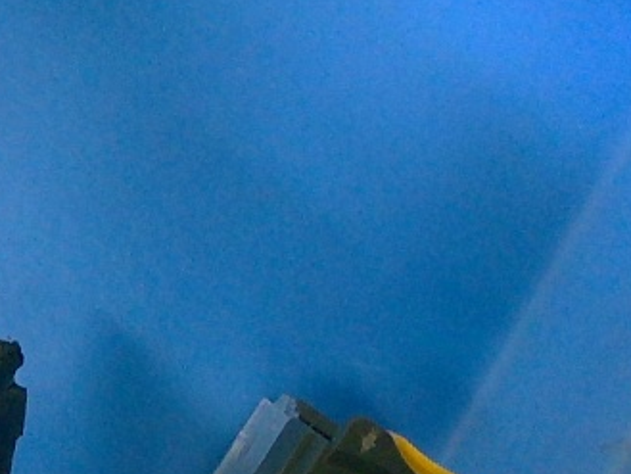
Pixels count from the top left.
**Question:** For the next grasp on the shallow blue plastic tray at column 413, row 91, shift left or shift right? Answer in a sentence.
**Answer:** To grasp the shallow blue plastic tray at column 413, row 91, the jaws have to slide right.

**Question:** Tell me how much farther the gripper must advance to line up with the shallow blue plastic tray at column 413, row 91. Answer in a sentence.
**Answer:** The fingertips would draw level with the shallow blue plastic tray at column 413, row 91 after a forward move of 2.3 in.

